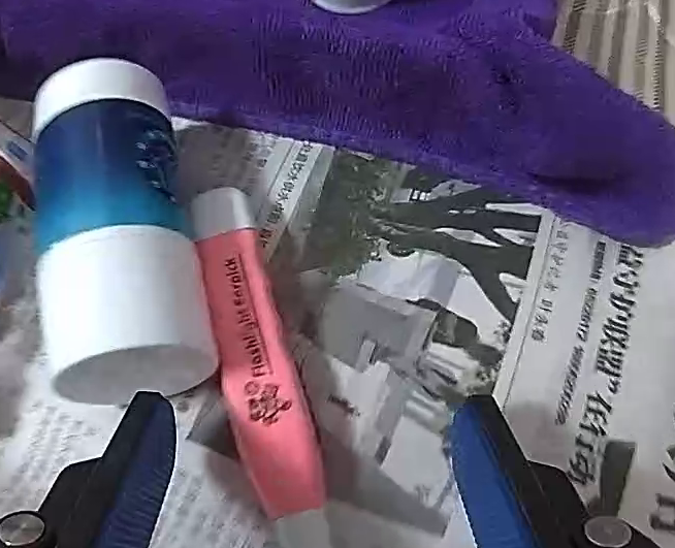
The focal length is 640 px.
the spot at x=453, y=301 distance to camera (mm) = 146
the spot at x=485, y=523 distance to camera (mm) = 96
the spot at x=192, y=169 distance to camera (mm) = 162
